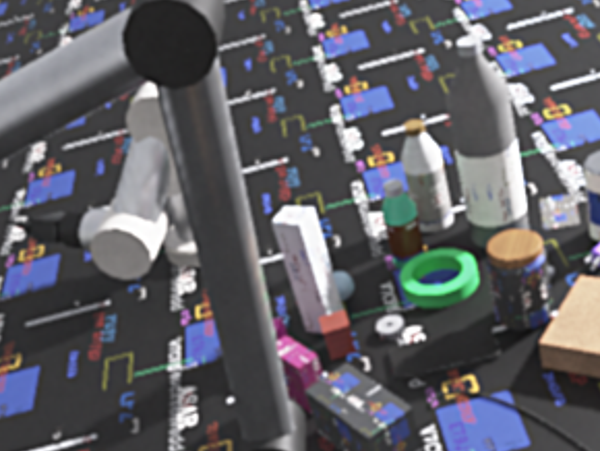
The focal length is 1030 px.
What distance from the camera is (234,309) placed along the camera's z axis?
0.908 metres

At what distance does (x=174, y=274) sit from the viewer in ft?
5.574

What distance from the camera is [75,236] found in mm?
1664

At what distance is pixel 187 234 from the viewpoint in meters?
1.695

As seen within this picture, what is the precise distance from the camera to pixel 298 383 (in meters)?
1.301

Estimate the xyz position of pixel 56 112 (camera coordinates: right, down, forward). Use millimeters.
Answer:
(-183, -84, 805)

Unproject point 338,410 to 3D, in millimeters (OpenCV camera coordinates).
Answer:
(45, 218, 1202)

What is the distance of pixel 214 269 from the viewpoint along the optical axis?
2.915 ft

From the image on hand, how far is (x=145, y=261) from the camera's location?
1.602 m

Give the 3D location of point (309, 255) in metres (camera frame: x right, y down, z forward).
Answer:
(0.013, 0.040, 1.382)

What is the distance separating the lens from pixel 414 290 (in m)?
1.450

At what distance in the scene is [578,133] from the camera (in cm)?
175.2
